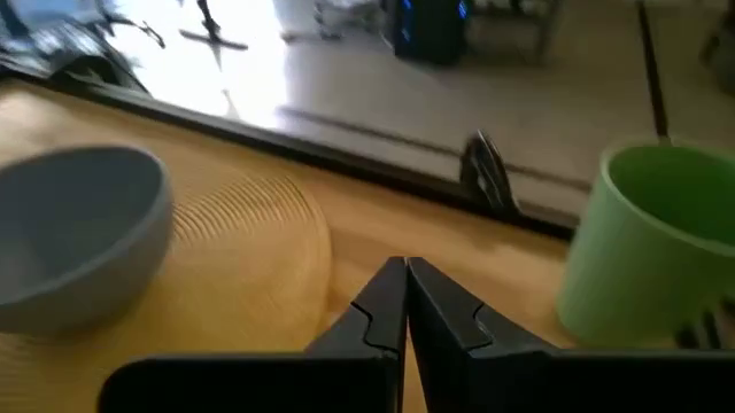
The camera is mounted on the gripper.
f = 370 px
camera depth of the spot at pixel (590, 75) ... 2.48 m.
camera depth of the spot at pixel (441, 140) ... 1.94 m.
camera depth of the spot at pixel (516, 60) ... 2.66 m.
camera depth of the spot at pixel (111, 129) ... 0.45 m.
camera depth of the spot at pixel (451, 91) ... 2.33 m.
